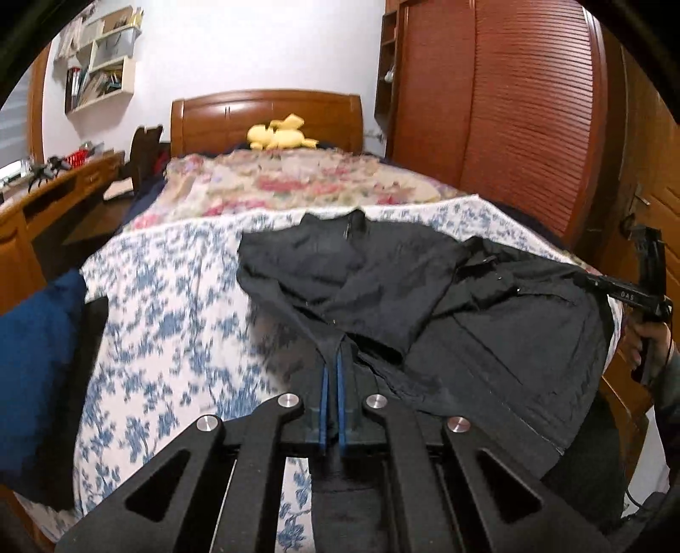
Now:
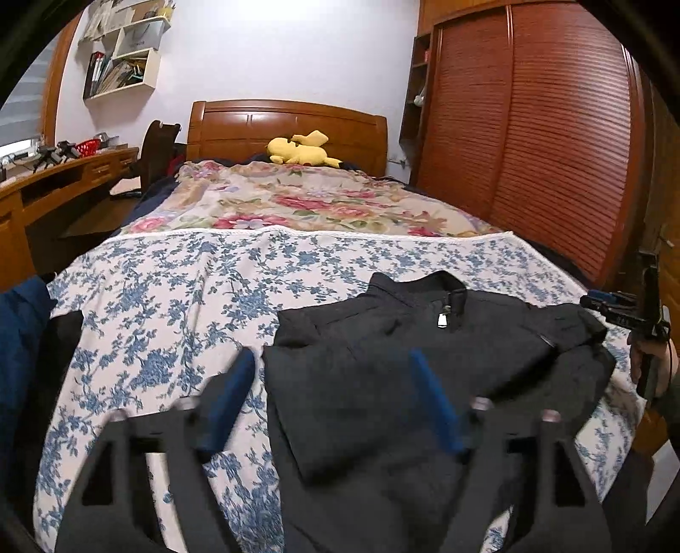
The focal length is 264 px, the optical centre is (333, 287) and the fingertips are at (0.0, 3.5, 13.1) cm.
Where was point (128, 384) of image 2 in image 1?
[151, 338]
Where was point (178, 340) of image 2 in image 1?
[185, 304]
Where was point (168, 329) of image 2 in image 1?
[177, 297]
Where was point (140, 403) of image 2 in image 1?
[161, 350]
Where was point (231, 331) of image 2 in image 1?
[224, 292]
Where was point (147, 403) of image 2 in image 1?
[166, 348]
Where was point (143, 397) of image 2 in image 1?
[163, 345]
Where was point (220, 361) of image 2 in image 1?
[217, 312]
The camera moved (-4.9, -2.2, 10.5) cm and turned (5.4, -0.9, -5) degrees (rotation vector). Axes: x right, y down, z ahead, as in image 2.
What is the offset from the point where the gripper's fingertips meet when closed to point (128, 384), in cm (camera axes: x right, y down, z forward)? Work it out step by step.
Same point in image 1: (151, 338)
Lens distortion: too large to triangulate
Estimated depth ≈ 19.9 cm
Right of the camera ≈ -21.3 cm
Down from the camera ≈ 10.1 cm
Offset = (right, down, depth) - fingertips = (-21.3, 10.1, 19.9) - (0.0, 3.5, 13.1) = (-21.3, 6.6, 6.8) cm
If I closed now, would that point be between the fingertips? no
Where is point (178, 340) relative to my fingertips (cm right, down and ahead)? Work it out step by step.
Same point in image 1: (185, 304)
Lens distortion: too large to triangulate
Estimated depth ≈ 27.1 cm
Right of the camera ≈ -18.4 cm
Down from the camera ≈ 6.4 cm
Offset = (right, down, depth) - fingertips = (-18.4, 6.4, 27.1) - (0.0, 3.5, 13.1) = (-18.4, 2.9, 14.0) cm
If I closed now, would that point be between the fingertips? no
